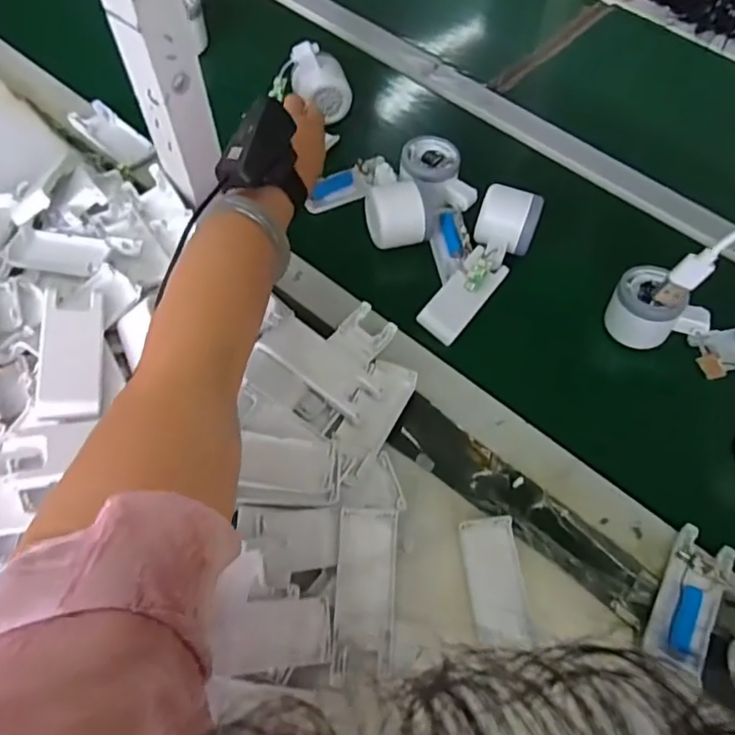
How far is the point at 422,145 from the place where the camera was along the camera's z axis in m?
0.559

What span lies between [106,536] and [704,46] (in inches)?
35.98

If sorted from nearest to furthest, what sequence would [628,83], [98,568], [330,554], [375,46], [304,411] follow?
[98,568] → [330,554] → [304,411] → [375,46] → [628,83]

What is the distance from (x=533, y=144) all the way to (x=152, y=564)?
0.627 metres

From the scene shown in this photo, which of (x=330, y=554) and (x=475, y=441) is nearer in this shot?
(x=330, y=554)

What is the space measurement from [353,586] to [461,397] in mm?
178

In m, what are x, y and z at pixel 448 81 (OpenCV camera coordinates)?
(0.097, -0.342, 0.671)

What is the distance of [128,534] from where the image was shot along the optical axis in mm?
218

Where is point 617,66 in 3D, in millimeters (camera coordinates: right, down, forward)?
(377, -454, 835)

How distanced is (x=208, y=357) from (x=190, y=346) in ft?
0.038

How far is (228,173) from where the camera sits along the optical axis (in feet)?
1.336

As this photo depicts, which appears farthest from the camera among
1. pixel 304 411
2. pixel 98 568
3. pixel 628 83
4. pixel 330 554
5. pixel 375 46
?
pixel 628 83

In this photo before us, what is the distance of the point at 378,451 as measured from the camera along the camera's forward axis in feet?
1.404

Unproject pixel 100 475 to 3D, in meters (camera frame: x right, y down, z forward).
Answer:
(-0.122, 0.050, 0.265)

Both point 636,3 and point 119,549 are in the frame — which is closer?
point 119,549

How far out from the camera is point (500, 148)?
1.113 meters

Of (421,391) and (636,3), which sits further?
(636,3)

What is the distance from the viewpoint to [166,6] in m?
0.398

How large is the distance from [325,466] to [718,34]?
80.6 cm

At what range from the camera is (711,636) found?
1.220 feet

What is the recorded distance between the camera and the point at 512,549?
1.293 ft

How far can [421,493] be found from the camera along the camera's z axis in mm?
410

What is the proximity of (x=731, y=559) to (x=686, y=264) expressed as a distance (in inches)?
10.57
